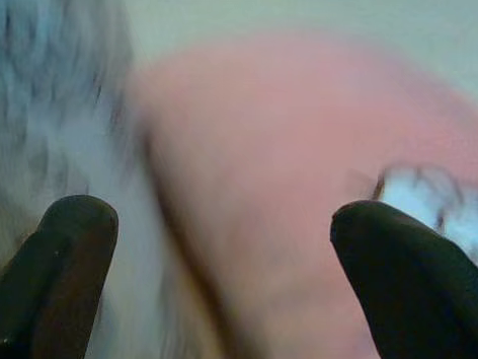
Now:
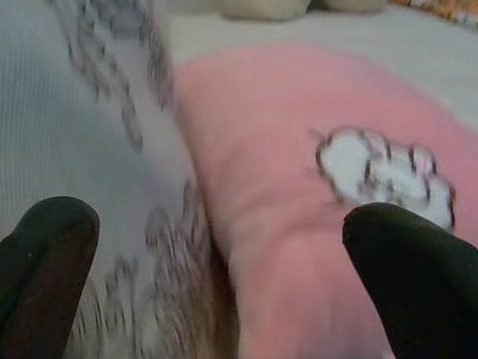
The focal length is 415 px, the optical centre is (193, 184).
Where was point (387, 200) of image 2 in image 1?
hidden
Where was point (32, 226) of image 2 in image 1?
on the gripper
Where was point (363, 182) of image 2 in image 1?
hidden
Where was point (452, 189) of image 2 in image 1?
out of view
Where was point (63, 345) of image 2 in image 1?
on the gripper
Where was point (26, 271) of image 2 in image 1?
on the gripper
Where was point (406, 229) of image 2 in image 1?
on the gripper
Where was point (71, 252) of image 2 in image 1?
on the gripper
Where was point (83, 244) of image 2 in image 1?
on the gripper
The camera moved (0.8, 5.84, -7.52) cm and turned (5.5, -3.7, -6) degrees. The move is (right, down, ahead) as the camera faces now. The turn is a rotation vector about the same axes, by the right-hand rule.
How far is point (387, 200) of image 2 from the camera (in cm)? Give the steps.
Same point in image 1: hidden, so can't triangulate
Depth by eye ≈ 22.1 cm
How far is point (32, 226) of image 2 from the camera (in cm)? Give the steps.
Same point in image 1: it moves with the camera, so can't triangulate
Depth by eye ≈ 8.0 cm
